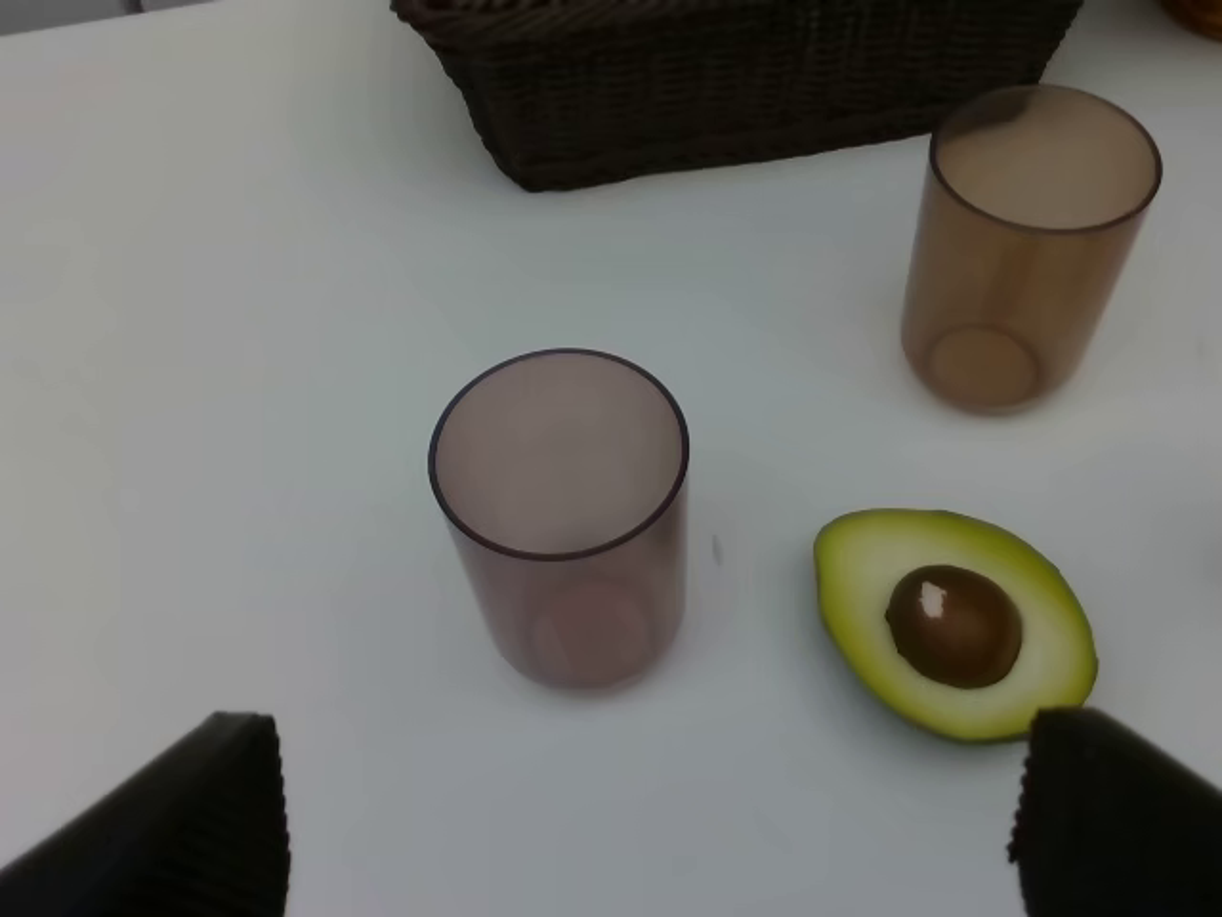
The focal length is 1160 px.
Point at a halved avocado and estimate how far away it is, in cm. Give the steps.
Location: (953, 623)
Edge pixels: (827, 625), (1089, 625)
Size in pixels = 1089 - 827 = 262 px
Physical size ≈ 7.6 cm
Distance = focal length · physical size / size in pixels = 1160 · 7.6 / 262 = 33.6 cm
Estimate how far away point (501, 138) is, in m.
0.489
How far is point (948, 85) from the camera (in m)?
0.499
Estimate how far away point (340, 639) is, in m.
0.401
